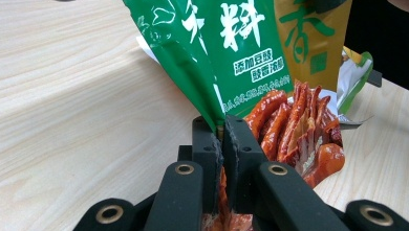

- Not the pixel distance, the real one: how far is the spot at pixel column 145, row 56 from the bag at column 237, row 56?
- 17.5 cm.
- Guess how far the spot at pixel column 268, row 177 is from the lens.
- 7.0 cm.
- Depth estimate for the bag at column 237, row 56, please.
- 12.3 cm.
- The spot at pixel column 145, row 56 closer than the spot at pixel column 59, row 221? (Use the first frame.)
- No.
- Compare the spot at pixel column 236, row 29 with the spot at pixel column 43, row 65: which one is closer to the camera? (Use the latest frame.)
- The spot at pixel column 236, row 29.
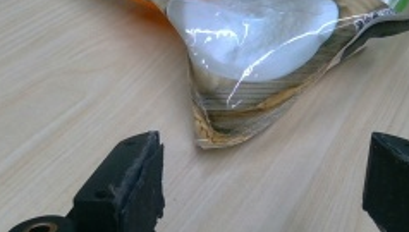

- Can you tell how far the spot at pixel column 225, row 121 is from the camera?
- 18.0 cm.
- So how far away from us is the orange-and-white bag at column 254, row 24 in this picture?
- 19.2 cm.
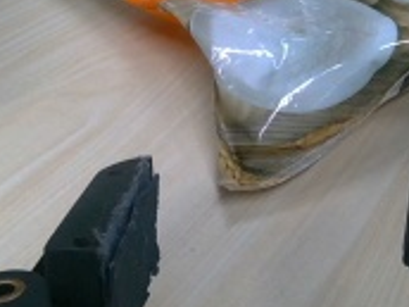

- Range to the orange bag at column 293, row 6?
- 24.3 cm.
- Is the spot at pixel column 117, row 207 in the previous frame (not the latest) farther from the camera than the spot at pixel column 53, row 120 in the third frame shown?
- No.
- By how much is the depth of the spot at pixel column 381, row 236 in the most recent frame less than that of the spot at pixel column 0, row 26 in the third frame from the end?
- 6.2 cm.
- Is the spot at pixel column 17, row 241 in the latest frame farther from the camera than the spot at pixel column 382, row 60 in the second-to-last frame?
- No.
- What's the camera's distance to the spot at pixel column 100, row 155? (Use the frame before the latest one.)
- 18.1 cm.
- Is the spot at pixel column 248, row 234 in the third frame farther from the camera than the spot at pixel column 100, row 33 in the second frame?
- No.
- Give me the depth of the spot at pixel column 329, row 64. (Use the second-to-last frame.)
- 19.1 cm.
